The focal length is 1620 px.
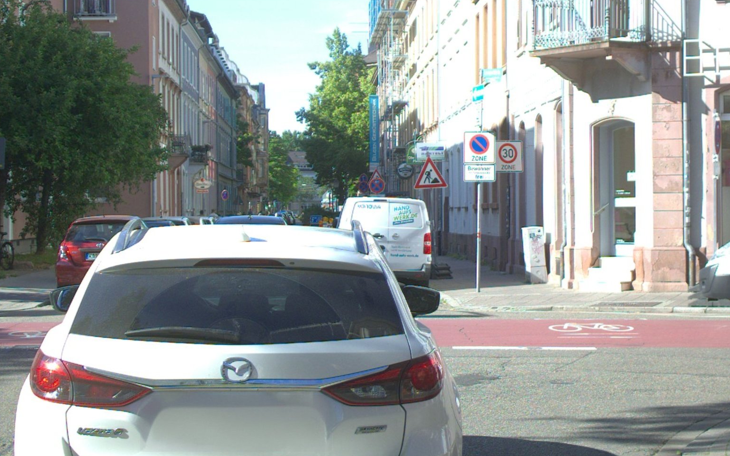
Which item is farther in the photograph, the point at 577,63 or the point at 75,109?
the point at 75,109

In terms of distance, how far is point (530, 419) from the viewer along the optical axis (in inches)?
462

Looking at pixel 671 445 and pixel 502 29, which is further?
pixel 502 29

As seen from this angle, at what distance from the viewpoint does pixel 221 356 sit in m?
5.82

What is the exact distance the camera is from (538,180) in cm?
3732

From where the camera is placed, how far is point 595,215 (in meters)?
29.3

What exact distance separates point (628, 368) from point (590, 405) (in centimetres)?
266

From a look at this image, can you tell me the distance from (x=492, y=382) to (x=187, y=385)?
8652 mm

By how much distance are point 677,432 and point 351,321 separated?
555 cm

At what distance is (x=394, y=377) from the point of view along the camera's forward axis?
5902 mm

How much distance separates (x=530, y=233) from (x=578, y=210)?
624 cm

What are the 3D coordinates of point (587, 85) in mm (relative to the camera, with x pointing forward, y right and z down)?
(29300, 4014, -2560)

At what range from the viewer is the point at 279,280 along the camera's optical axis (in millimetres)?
6215

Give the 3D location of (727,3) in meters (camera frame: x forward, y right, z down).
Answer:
(27.38, 6.12, -3.76)

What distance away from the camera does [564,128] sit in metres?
32.6

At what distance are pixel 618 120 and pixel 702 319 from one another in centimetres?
775

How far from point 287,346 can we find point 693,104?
22532mm

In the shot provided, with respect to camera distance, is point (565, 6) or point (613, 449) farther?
point (565, 6)

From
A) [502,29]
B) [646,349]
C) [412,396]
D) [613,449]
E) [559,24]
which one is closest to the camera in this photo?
[412,396]

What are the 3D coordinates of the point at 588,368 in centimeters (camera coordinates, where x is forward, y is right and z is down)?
(1520, 209, 131)

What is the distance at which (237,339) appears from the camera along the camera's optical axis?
5847 millimetres

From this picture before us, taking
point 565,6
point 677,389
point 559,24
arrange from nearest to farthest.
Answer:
point 677,389, point 565,6, point 559,24

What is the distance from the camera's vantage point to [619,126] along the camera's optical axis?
29.1 m
